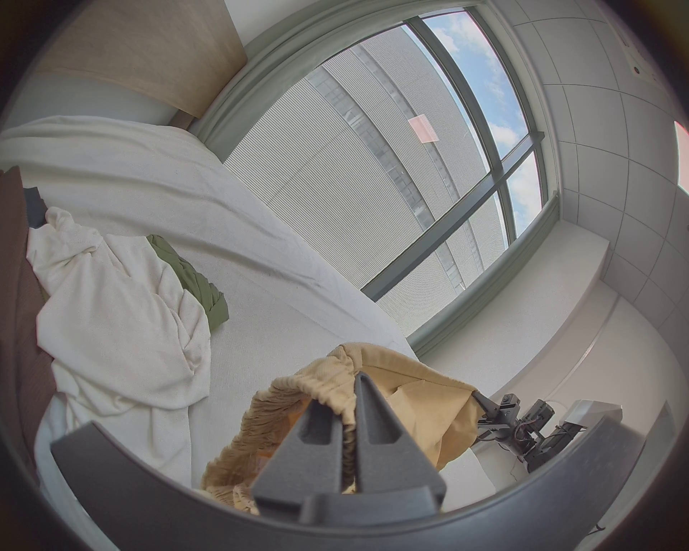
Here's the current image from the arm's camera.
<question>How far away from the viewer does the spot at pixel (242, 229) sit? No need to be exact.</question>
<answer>0.50 m.</answer>
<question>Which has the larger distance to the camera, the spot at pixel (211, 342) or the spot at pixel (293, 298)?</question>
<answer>The spot at pixel (293, 298).</answer>
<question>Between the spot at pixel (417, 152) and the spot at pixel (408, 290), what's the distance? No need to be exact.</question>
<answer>1.06 m.</answer>
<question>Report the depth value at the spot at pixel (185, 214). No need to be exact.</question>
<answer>0.31 m.</answer>
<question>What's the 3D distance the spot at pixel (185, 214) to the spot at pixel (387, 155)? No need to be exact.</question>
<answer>1.16 m.</answer>
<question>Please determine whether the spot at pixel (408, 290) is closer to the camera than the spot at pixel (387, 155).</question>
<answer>No.</answer>
